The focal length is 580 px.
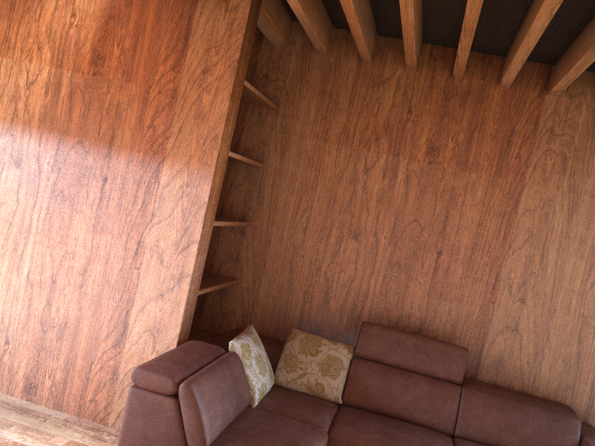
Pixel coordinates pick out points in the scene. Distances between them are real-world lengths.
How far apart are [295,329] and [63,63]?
195 centimetres

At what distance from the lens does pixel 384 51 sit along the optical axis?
3604mm

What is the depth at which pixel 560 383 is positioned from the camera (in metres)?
3.38

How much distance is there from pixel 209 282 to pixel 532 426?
196cm

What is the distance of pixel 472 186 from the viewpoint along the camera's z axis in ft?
11.4

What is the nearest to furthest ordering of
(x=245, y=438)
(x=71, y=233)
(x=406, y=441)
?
(x=245, y=438) < (x=406, y=441) < (x=71, y=233)

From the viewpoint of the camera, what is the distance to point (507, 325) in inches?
135

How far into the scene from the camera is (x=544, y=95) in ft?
11.2

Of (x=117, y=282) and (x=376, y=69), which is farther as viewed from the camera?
(x=376, y=69)

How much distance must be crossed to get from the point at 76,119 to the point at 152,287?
97 centimetres

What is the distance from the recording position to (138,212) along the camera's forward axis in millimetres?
3028

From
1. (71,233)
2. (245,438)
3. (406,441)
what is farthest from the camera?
(71,233)

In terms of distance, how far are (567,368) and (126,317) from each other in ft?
8.24

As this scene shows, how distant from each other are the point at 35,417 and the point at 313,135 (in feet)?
7.26

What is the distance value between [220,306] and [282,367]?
697 millimetres

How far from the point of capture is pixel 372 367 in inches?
131

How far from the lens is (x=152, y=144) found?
3.02 meters

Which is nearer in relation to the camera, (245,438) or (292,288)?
(245,438)

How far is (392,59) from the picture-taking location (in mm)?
3593

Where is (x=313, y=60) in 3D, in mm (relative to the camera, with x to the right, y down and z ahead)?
(98, -1024, 3698)

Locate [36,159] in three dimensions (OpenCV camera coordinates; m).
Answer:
(-1.39, -0.33, 3.15)

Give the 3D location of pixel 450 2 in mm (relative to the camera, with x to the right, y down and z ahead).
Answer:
(745, -1068, 2836)
